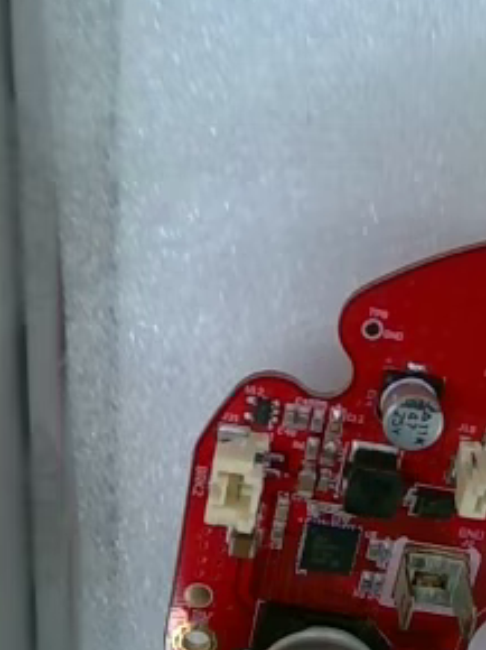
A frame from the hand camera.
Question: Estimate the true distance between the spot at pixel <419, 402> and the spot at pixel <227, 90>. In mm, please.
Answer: 44 millimeters

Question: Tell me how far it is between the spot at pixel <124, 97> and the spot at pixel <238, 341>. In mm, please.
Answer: 35 millimeters

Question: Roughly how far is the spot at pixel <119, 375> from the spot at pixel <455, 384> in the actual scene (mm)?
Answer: 45 millimeters

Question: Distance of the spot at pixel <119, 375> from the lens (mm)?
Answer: 121 millimeters

